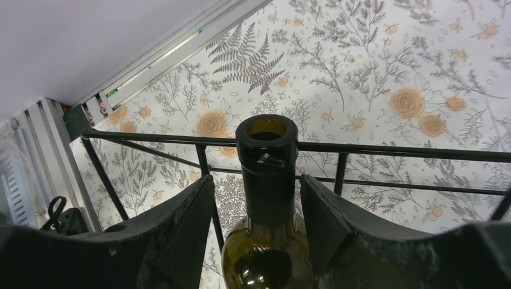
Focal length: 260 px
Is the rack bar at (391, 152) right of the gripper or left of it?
right
